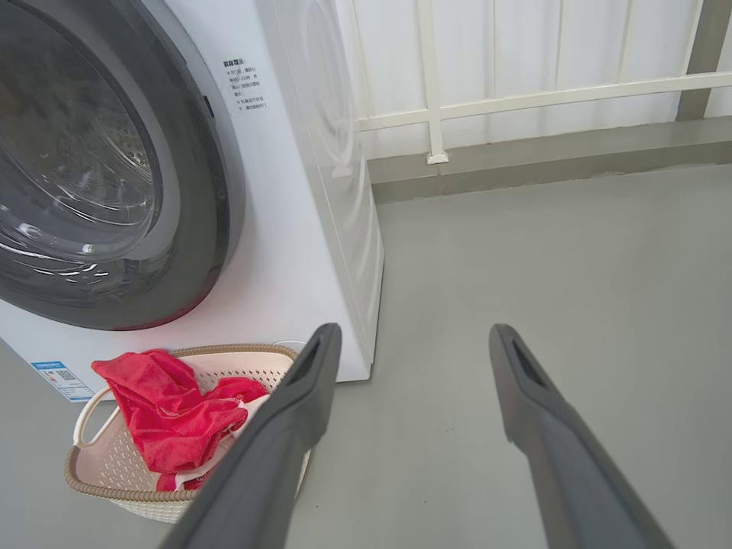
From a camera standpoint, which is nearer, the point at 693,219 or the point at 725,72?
the point at 693,219

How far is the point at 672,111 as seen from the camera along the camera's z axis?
3.683ft

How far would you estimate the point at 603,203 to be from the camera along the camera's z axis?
0.910m

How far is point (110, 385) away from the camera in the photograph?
53.8 cm

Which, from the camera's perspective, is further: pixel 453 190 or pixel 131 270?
pixel 453 190

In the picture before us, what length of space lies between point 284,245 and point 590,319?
528 mm

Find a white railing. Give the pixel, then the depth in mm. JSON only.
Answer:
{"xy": [563, 88], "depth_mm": 1074}

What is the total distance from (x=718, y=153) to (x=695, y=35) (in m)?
0.348

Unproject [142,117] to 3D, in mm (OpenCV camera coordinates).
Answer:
(-210, -149, 369)

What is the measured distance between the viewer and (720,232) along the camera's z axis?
72.1cm

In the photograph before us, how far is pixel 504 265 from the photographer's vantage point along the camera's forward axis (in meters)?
0.799

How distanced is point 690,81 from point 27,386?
1852 millimetres

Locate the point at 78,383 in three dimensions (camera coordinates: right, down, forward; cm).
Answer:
(-49.3, 18.9, 68.1)

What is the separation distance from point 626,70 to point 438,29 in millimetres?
558

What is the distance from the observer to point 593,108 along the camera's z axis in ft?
3.766

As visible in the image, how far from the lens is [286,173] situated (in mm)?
413

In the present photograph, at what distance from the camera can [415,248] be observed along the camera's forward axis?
0.923 m
